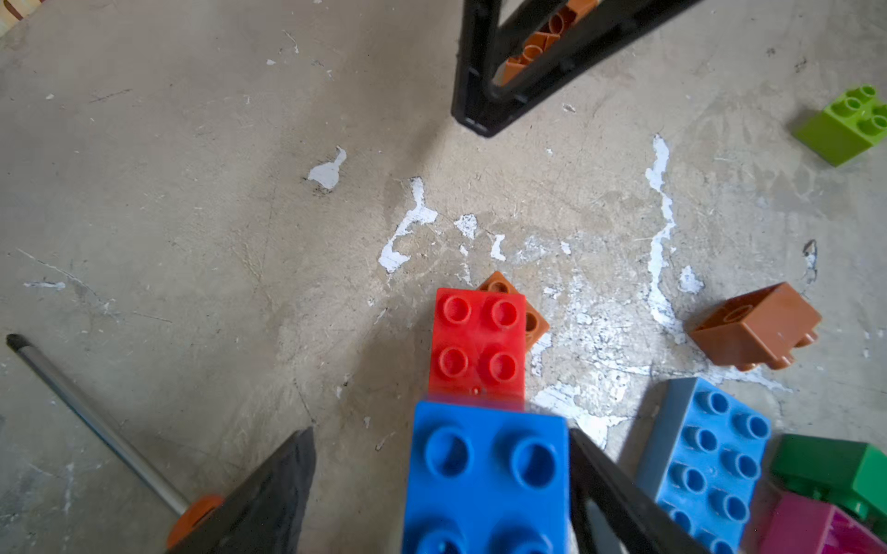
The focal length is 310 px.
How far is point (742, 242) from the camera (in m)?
0.181
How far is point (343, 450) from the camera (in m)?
0.150
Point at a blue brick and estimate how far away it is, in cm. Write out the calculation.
Location: (488, 495)
Opposite edges: (409, 476), (567, 487)
Apparent size = √((567 − 409)² + (487 − 476)²) = 158 px
Real size ≈ 3.1 cm
Distance from the camera = focal length × real size / apparent size = 310 × 3.1 / 158 = 6.1 cm
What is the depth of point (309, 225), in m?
0.190
